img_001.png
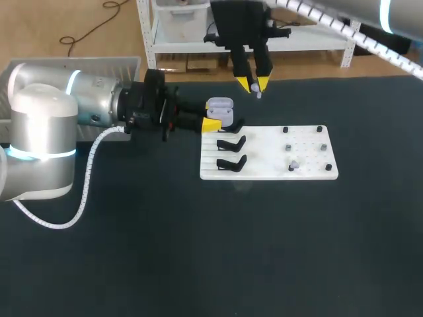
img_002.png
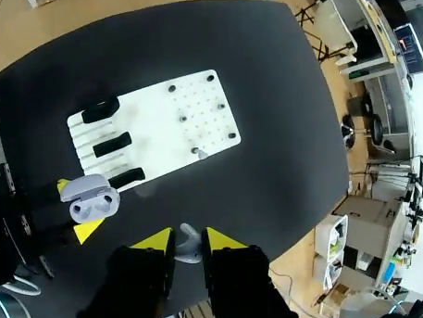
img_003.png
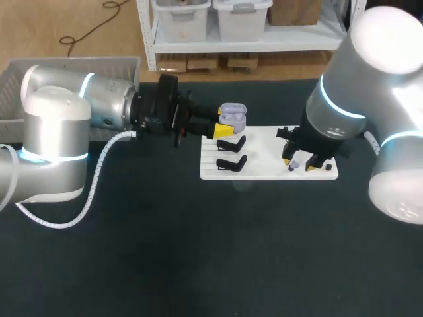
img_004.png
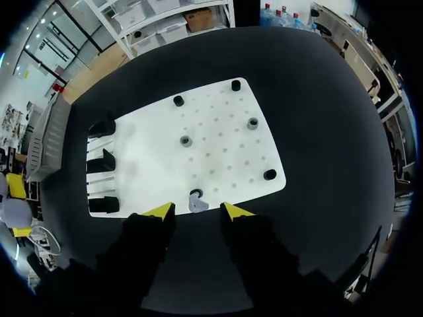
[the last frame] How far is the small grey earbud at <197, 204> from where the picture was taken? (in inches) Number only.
4.5

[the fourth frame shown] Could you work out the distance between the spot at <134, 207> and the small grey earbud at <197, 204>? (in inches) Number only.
3.8

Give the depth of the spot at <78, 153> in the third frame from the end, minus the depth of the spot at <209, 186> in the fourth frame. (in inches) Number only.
5.1

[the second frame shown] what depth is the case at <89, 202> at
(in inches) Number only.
5.7

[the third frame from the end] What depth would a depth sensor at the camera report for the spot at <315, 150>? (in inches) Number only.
19.0

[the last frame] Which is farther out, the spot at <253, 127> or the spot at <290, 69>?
spot at <290, 69>

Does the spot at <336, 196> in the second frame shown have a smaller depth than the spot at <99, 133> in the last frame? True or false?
False

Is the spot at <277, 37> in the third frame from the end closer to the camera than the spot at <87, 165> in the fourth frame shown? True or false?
False

